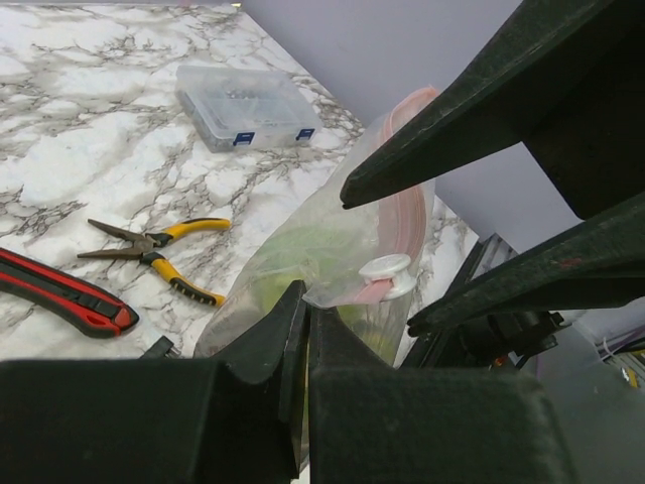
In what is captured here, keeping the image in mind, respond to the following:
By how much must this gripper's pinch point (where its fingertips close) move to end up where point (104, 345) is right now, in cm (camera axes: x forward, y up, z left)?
(19.9, -6.9, 19.0)

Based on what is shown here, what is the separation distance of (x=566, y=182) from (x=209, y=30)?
2.514 feet

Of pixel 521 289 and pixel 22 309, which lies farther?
pixel 22 309

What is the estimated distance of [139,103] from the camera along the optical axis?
0.538 m

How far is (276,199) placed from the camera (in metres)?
0.561

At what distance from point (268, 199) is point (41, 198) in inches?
10.29

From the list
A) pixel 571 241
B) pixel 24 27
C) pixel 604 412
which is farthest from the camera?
pixel 604 412

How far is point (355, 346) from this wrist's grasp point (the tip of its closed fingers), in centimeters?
6.3

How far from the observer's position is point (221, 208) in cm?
50.2

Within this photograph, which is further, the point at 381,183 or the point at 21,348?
the point at 21,348

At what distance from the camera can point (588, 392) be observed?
0.657 m

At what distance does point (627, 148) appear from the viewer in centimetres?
11.7

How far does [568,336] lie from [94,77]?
0.885 m

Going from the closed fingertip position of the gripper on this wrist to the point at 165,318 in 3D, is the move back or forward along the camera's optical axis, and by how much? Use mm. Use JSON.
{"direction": "forward", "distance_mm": 240}

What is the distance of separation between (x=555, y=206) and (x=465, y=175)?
0.171 metres

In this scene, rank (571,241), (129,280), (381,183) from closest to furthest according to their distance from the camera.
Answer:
(571,241) → (381,183) → (129,280)

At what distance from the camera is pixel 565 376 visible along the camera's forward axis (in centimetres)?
65.4

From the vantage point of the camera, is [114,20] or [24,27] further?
[114,20]

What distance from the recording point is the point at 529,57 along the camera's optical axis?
9.3 cm

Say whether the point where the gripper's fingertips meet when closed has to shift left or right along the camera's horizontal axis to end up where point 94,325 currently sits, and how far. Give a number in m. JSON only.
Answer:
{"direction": "left", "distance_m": 0.193}

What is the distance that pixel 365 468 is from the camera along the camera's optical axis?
1.13 inches

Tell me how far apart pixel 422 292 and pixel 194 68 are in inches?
18.73

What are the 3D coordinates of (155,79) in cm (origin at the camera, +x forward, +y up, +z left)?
(58.2, 24.9, 25.2)

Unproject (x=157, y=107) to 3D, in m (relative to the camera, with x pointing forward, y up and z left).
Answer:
(0.550, 0.196, 0.235)

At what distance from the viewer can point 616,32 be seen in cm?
9.6

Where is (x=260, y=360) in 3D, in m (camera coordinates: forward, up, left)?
(0.079, -0.023, 0.013)

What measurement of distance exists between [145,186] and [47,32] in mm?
280
